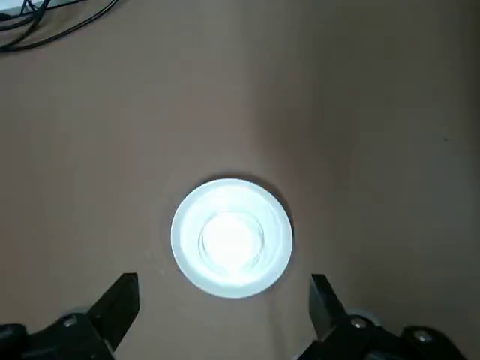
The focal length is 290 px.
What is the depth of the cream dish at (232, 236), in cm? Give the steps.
True span ≈ 18.5 cm
Edge pixels: (171, 238), (292, 238)
Apparent span = 292 − 171 = 121 px
Distance = focal length × true span ÷ apparent span = 290 × 18.5 ÷ 121 = 44.3 cm
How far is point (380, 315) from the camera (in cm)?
44.8
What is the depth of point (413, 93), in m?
0.41
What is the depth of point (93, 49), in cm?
44.0
